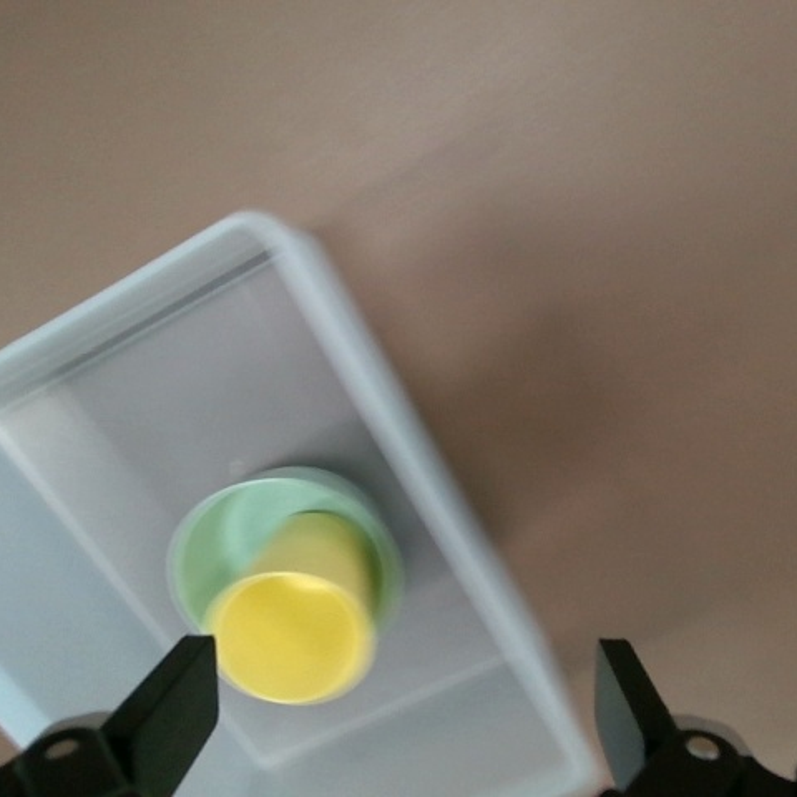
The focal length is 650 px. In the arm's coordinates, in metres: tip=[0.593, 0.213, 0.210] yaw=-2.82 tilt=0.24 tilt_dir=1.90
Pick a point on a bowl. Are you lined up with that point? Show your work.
Bowl: at (231, 538)
Where the gripper would land: (429, 393)
Offset right in the picture: about -0.120 m
Offset up in the picture: about -0.084 m
Picture right, in the arm's axes = (cos(yaw), sin(yaw)) = (cos(-2.82), sin(-2.82)) = (-0.949, -0.316)
Picture up, in the arm's axes = (-sin(yaw), cos(yaw)) = (0.316, -0.949)
Move = offset right * picture right + offset up * picture up = -0.120 * (-0.949, -0.316) + (-0.084) * (0.316, -0.949) = (0.087, 0.118) m
Goal = tip + move = (0.593, 0.213) + (0.087, 0.118) = (0.680, 0.331) m
Length of the move = sqrt(0.087^2 + 0.118^2) = 0.147 m
Lined up (within 0.02 m)? 0.147 >= 0.02, so no
